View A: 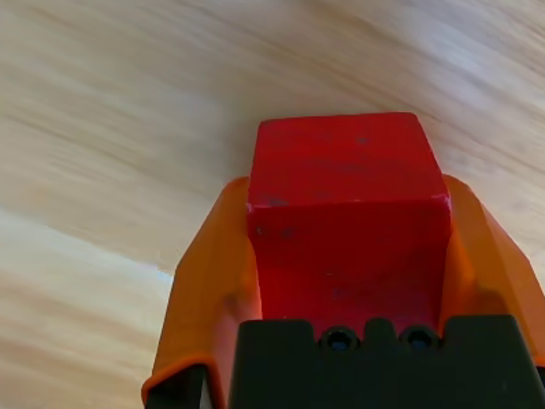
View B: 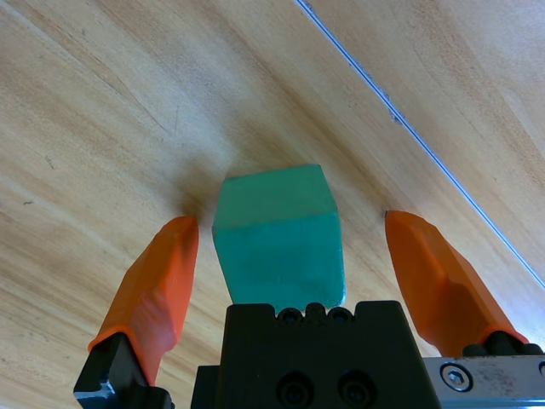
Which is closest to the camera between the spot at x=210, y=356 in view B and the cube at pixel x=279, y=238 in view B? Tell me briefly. The cube at pixel x=279, y=238 in view B, it seems.
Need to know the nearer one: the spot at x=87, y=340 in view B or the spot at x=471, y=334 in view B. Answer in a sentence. The spot at x=471, y=334 in view B is the nearer one.
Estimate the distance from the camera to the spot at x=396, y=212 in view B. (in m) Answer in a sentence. Its depth is about 0.140 m.
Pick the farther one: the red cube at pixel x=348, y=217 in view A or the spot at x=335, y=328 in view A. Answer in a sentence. That's the red cube at pixel x=348, y=217 in view A.
